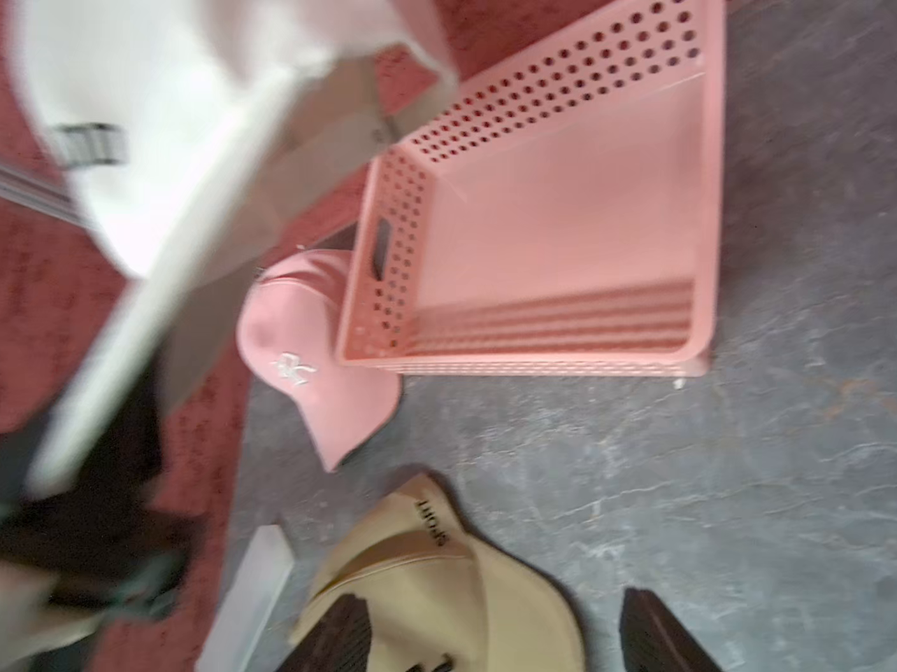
To be horizontally centred in the photo, the pink cap located at column 310, row 357 would need to move right.
To line up with the gripper, the pink perforated basket located at column 390, row 265 must be moved to the right in this image.
